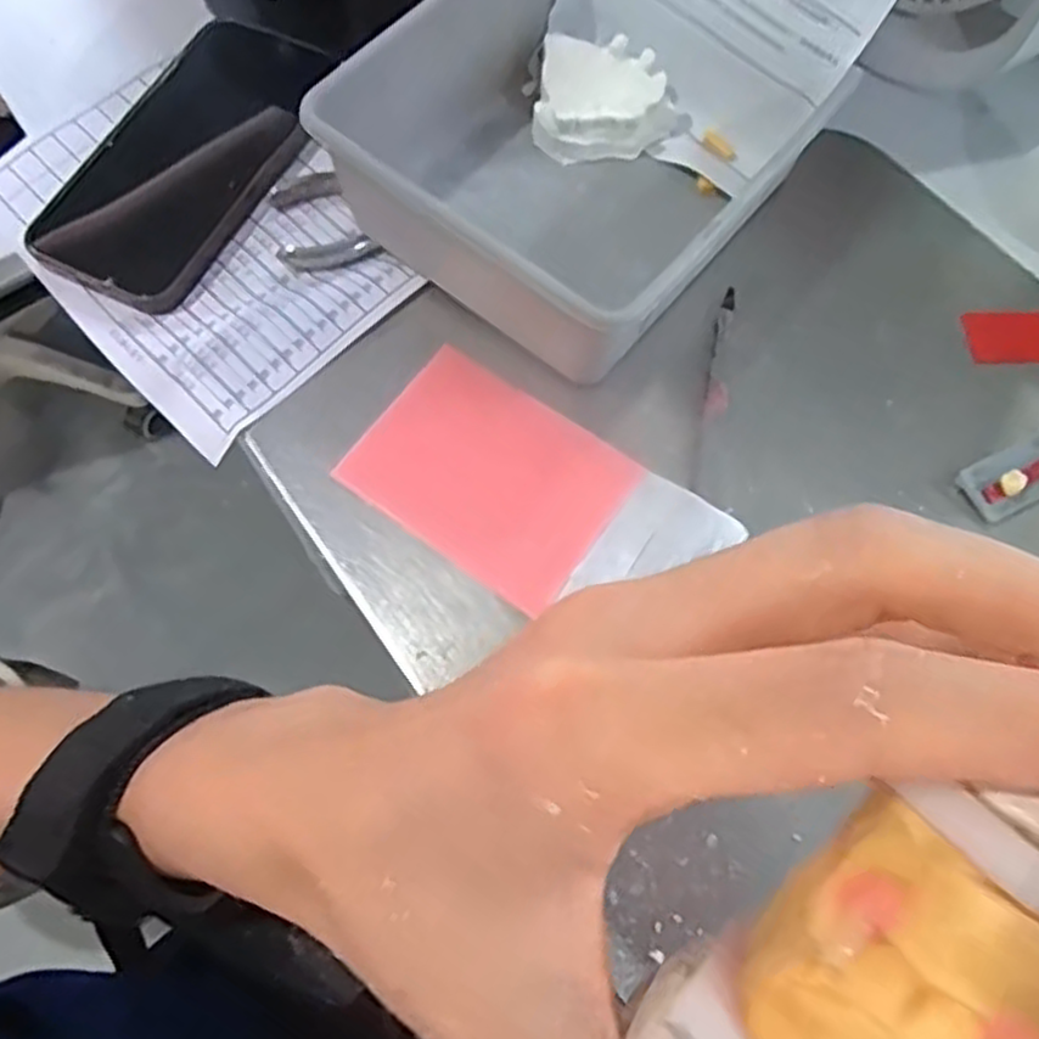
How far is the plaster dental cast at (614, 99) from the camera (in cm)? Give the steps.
Edges: (532, 117), (680, 117)
Actual size across the view: about 6.8 cm
Apparent size = 680 - 532 = 148 px
Focal length: about 840 px
Depth = focal length * actual size / apparent size = 840 * 6.8 / 148 = 38.6 cm
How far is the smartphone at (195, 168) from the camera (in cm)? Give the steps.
Edges: (290, 41), (84, 286)
Actual size across the view: about 15.2 cm
Apparent size = sqrt((290 - 84)^2 + (286 - 41)^2) = 320 px
Depth = focal length * actual size / apparent size = 840 * 15.2 / 320 = 39.9 cm
